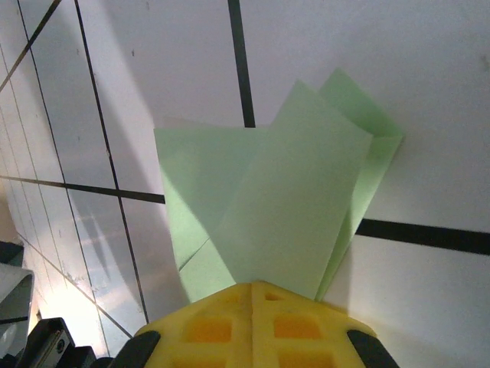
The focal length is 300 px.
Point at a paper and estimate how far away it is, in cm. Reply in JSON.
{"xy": [268, 203], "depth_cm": 8.1}
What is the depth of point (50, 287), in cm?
40.9
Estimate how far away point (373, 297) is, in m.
0.07
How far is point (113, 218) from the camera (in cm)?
16.9
